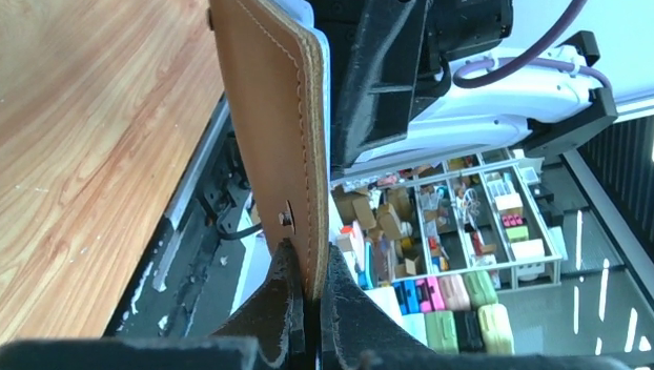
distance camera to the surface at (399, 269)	4662 millimetres
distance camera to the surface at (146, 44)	403 millimetres
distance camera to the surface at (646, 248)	4267 millimetres
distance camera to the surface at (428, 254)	4682 millimetres
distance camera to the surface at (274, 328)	80 millimetres
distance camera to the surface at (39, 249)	249 millimetres
